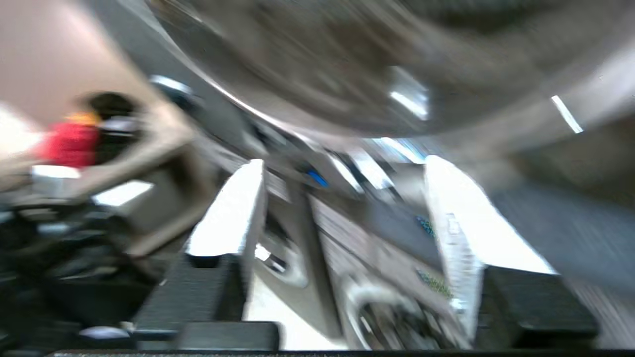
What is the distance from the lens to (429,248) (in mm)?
523

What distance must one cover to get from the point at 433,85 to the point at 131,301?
2.069 ft

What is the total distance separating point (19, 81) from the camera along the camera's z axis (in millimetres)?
1365

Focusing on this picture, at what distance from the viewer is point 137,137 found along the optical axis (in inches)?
54.22

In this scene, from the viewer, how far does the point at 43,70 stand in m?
1.408

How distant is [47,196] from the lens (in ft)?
1.616

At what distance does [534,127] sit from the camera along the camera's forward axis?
31.1 cm

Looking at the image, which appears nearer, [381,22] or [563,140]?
[563,140]

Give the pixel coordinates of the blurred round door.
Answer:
[347, 60]

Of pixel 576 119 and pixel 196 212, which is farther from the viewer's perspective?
pixel 196 212

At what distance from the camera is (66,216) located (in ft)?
1.679

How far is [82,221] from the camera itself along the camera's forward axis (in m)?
0.517

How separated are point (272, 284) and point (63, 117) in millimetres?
1260

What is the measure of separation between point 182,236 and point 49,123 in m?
0.784

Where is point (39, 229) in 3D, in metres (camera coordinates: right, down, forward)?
(-0.432, 0.078, 0.495)

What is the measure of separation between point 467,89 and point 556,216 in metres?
0.167

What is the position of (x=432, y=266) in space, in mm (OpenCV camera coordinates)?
(192, 149, 546)

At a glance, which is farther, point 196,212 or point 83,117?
point 196,212
